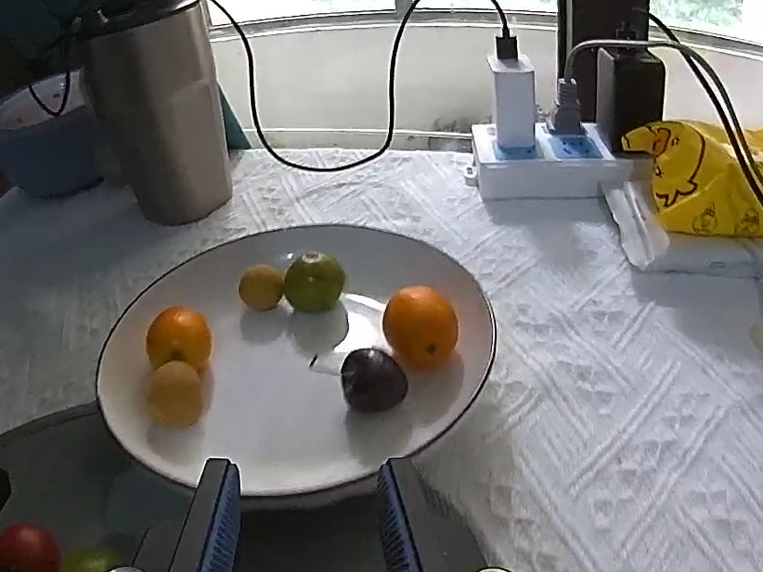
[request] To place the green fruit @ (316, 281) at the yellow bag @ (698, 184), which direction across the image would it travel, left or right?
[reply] right
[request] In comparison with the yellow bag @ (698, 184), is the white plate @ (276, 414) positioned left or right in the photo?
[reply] left
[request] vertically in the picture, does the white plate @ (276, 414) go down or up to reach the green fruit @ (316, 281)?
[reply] up
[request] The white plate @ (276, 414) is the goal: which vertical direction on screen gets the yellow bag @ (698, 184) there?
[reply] down
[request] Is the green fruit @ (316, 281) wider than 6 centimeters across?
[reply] no
